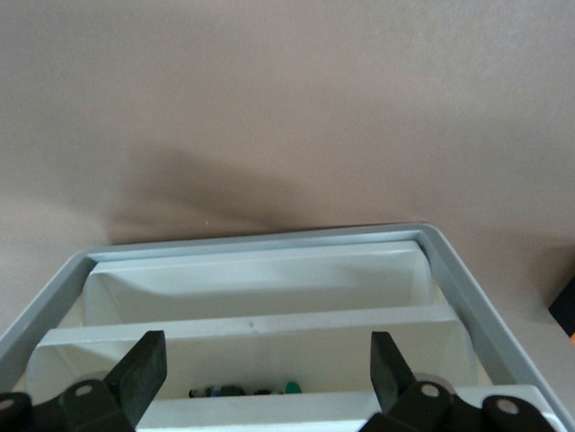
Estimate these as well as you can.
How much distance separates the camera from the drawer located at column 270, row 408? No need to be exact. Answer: About 157 mm
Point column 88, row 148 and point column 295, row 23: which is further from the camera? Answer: Point column 88, row 148
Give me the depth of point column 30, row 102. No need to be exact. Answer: About 229 mm
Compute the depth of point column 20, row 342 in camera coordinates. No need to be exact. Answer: About 202 mm
